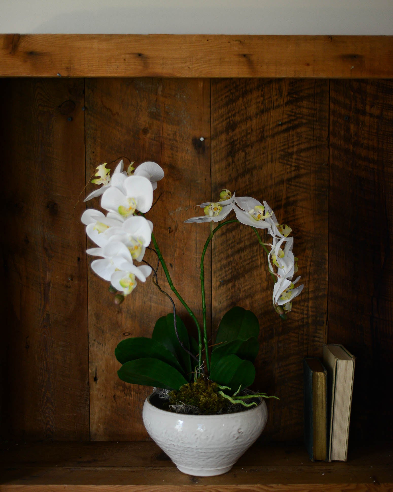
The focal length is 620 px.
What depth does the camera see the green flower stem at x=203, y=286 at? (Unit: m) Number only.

1.165

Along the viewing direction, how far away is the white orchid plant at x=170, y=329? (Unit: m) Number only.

1.196

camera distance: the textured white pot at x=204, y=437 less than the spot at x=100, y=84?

Yes

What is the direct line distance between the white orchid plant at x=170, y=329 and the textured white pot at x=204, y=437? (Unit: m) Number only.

0.225

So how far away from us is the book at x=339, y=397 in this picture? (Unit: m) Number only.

1.130

